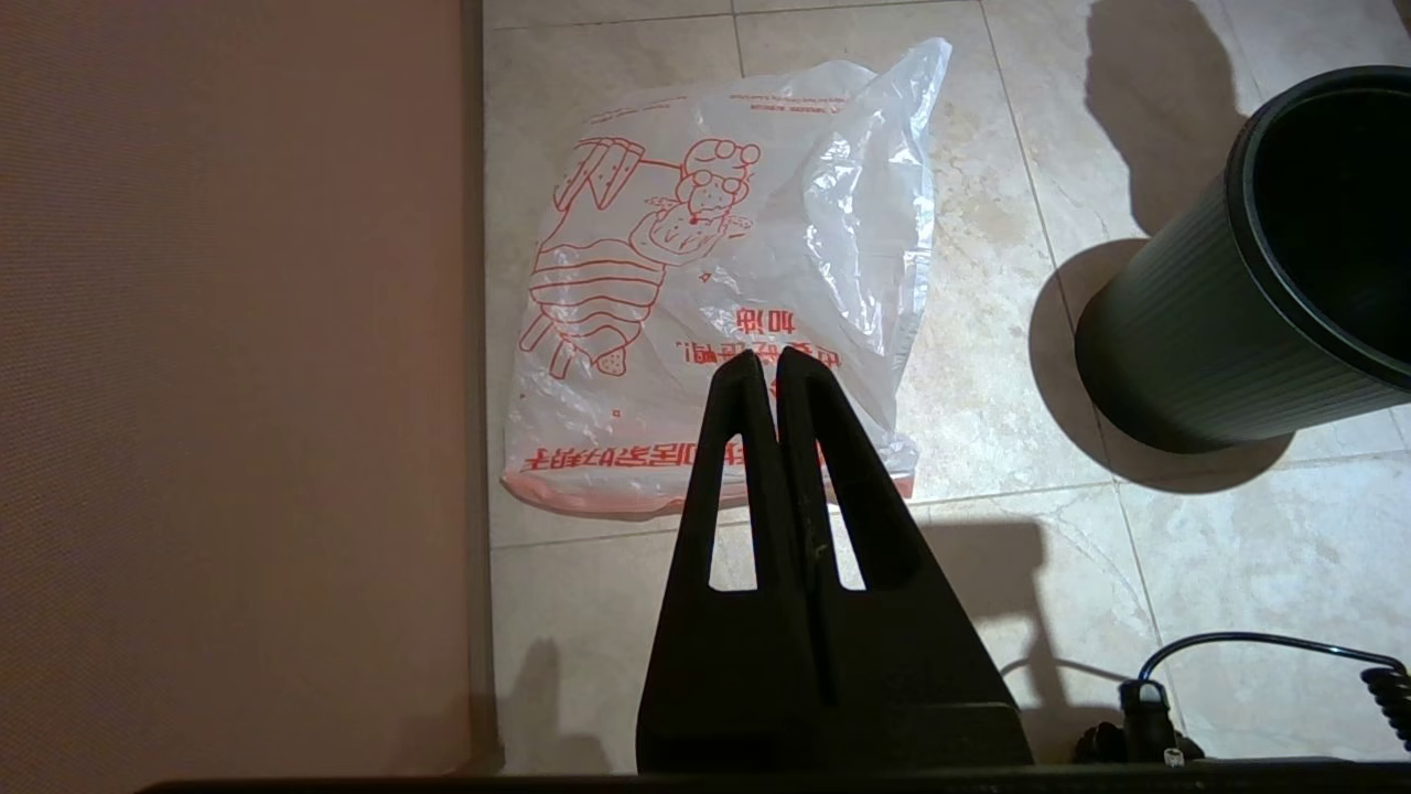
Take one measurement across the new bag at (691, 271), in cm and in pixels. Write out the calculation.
Actual size ≈ 36.8 cm
Opposite edges: (534, 259), (926, 291)
Size in the image = sqrt((926 - 534)^2 + (291 - 259)^2) = 393 px
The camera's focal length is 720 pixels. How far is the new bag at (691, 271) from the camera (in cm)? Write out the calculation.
Depth = focal length * actual size / size in the image = 720 * 36.8 / 393 = 67.4 cm
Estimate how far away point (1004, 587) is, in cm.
68.7
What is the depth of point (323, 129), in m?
0.43
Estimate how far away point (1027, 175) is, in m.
0.84
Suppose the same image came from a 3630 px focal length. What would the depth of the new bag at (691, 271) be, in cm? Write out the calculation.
Depth = focal length * actual size / size in the image = 3630 * 36.8 / 393 = 339.9 cm
